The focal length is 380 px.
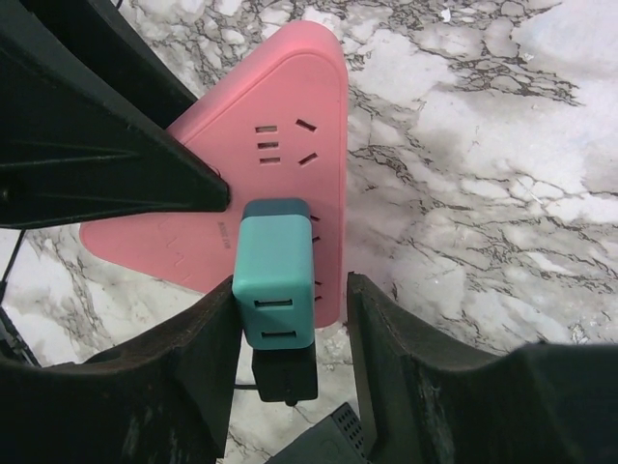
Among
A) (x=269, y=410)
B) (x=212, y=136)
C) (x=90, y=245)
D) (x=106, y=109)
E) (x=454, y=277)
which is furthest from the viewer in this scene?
(x=269, y=410)

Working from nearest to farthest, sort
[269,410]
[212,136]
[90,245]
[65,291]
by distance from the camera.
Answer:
[212,136] → [90,245] → [269,410] → [65,291]

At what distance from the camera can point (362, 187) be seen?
0.234 metres

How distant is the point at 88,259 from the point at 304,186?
0.272m

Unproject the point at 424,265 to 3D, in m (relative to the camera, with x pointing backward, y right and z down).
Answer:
(-0.213, 0.063, 0.017)

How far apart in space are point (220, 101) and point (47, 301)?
328 mm

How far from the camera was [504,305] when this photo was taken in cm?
19.4

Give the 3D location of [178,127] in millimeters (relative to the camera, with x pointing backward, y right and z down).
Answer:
(-142, -50, -40)

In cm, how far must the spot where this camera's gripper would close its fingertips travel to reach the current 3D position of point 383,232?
9.2

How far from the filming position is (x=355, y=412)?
8.57 inches

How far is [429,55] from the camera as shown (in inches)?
8.92

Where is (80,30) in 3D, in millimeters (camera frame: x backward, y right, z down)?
(-133, -82, -73)

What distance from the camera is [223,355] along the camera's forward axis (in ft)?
0.363

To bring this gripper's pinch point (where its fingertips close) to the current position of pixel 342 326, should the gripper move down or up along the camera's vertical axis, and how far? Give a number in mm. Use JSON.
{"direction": "down", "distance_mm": 36}

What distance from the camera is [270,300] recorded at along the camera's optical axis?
12.3 cm

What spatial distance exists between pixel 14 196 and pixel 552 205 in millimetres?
232

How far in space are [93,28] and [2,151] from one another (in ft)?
0.177

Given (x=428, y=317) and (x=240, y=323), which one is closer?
(x=240, y=323)

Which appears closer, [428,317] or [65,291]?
[428,317]

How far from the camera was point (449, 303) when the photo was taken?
0.672 ft

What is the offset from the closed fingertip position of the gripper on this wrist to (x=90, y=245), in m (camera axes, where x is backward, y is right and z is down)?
(-0.008, -0.087, -0.015)

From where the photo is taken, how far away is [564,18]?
0.198 meters

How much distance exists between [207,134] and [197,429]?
0.093 meters

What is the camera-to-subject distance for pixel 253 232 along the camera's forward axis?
5.31 inches

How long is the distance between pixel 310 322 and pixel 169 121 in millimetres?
102

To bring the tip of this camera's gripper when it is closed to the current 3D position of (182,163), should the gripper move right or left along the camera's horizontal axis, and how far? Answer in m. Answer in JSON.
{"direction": "left", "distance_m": 0.039}
